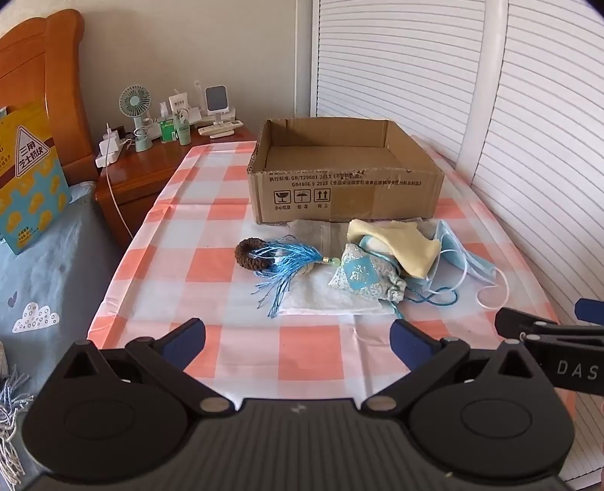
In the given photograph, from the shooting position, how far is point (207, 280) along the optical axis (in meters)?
0.30

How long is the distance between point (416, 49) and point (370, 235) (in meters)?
0.58

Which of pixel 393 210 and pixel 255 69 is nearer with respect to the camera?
pixel 393 210

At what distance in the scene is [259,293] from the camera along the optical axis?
288mm

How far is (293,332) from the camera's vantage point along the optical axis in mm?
252

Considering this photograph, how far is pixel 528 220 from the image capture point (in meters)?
0.40

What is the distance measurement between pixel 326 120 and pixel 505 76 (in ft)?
1.21

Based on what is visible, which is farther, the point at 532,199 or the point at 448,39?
the point at 448,39

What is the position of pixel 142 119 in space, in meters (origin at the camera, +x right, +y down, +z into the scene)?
(-0.484, -0.388, 0.703)

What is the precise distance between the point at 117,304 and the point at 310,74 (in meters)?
1.09

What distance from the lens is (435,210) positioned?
36.7cm

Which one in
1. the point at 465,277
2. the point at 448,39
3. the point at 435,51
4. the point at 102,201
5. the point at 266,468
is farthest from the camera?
the point at 102,201

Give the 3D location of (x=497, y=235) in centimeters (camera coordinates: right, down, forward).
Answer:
(29.7, -1.7, 35.7)

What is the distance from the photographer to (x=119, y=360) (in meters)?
0.07

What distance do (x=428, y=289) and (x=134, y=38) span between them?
3.596 ft

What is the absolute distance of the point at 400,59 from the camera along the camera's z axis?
0.59 m

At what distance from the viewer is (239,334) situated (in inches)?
9.86

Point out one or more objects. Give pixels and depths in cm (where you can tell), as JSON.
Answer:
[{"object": "brown knitted ring", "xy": [251, 254]}, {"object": "cream cloth", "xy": [396, 244], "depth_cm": 26.7}, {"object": "patterned sachet", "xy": [364, 278], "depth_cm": 26.4}, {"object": "blue tassel", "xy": [288, 261], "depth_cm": 29.0}, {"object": "bench", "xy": [233, 363], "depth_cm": 22.7}, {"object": "cardboard box", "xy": [345, 190], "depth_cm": 34.0}]
